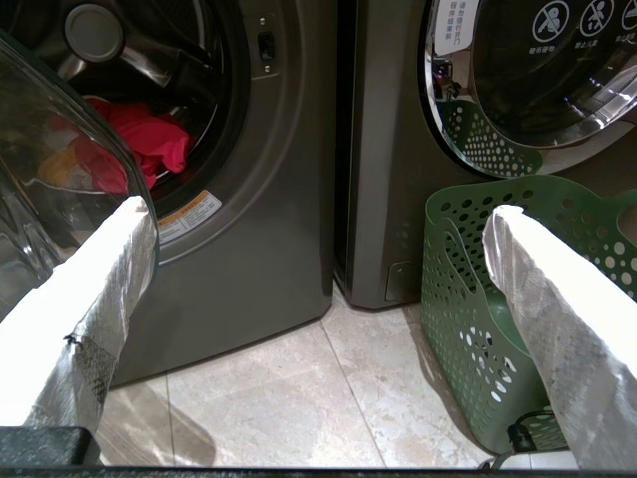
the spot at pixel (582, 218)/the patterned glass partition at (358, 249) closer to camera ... No patterned glass partition in this image
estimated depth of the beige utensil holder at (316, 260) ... Not in this picture
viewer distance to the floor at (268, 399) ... 79.0 cm
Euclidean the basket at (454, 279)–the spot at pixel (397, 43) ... 33.8 cm
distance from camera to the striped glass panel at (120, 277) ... No striped glass panel in this image
